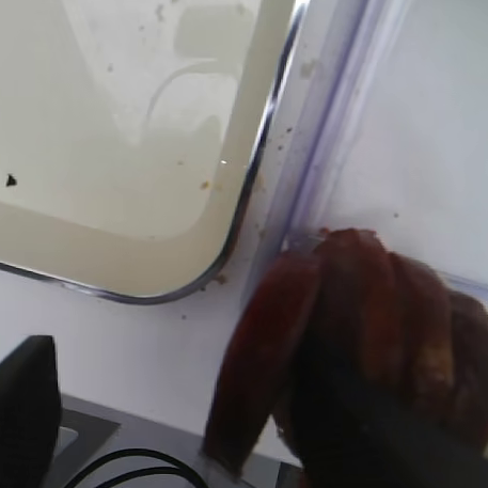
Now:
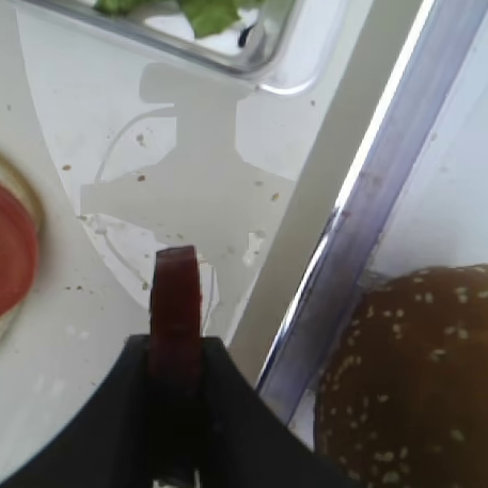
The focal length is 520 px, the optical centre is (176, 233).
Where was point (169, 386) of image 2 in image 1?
moved
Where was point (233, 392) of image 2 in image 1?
on the gripper
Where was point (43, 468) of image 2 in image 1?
on the gripper
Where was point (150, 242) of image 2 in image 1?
out of view
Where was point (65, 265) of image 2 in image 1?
out of view
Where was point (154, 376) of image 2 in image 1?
on the gripper
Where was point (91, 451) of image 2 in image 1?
on the gripper
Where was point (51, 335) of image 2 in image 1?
out of view
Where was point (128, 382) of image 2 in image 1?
on the gripper
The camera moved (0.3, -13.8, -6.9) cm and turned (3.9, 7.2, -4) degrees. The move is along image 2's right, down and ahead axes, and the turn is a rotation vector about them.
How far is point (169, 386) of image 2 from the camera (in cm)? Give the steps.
Same point in image 1: it moved, so can't triangulate
Depth by eye ≈ 9.6 cm
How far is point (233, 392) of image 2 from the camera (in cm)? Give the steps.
Same point in image 1: it moves with the camera, so can't triangulate
Depth by eye ≈ 9.1 cm
